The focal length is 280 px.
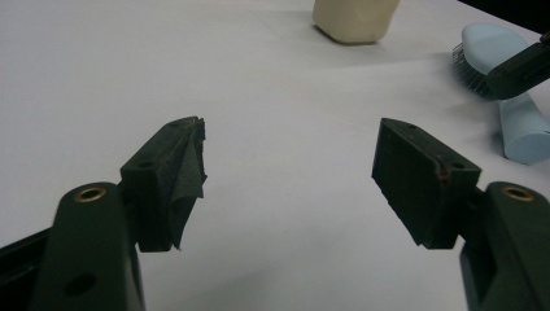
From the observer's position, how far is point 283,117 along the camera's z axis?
0.22 m

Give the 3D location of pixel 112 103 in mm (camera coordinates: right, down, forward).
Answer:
(-118, -38, 203)

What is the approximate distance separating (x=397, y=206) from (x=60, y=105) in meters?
0.22

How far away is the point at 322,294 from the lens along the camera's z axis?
0.13m

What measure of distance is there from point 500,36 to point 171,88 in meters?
0.36

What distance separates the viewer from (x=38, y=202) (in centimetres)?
13.8

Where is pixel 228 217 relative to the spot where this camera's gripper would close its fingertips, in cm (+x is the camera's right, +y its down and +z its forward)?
(-2.9, 3.7, 4.1)

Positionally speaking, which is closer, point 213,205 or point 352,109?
point 213,205

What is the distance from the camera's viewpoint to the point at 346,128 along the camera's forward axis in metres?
0.22

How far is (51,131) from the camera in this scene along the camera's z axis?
6.85 inches

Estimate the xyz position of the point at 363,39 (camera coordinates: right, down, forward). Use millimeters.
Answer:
(110, -144, 348)

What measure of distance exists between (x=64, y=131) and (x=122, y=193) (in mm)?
139

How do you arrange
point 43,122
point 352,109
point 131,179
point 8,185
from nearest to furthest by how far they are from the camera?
point 131,179, point 8,185, point 43,122, point 352,109

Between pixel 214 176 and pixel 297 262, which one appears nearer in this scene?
pixel 297 262

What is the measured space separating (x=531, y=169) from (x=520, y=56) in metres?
0.09

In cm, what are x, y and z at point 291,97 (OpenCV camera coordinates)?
(1.4, -5.0, 24.3)

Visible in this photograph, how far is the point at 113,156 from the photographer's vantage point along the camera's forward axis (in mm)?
167

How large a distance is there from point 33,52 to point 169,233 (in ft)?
0.85

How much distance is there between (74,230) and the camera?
0.198 feet

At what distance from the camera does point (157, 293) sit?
117 millimetres

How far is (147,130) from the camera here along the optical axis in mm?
188

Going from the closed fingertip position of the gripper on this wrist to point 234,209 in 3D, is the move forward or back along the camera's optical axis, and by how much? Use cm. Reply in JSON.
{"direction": "forward", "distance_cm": 4.5}

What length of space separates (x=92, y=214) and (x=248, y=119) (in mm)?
154

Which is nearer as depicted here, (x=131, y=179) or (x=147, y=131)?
(x=131, y=179)

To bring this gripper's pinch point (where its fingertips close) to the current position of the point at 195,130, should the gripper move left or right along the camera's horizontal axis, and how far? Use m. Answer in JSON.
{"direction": "left", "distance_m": 0.033}

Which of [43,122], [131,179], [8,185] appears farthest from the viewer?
[43,122]

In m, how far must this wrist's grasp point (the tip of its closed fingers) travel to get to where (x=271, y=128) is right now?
0.10
